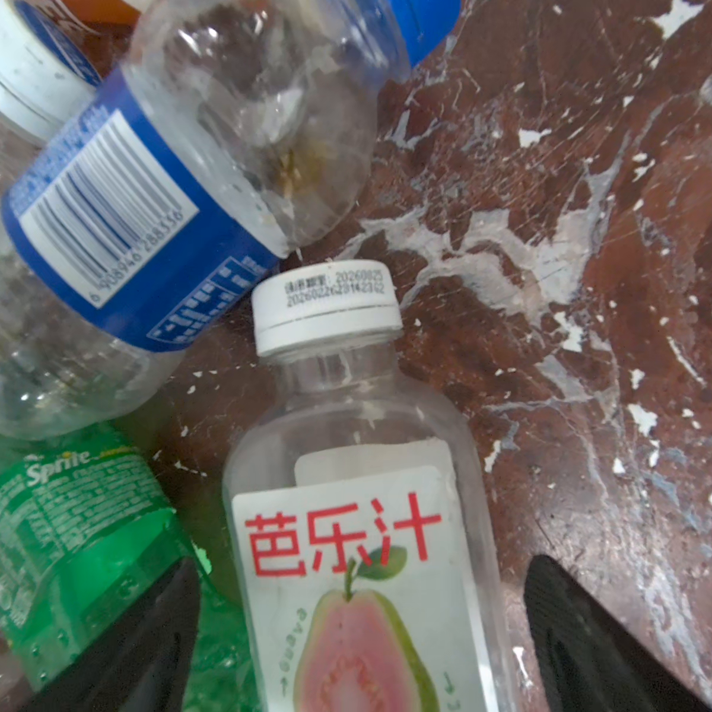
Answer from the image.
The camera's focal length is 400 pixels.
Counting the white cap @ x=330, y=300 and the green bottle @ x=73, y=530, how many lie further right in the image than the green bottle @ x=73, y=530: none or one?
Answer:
one
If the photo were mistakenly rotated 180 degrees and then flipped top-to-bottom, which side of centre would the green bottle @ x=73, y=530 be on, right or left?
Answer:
right
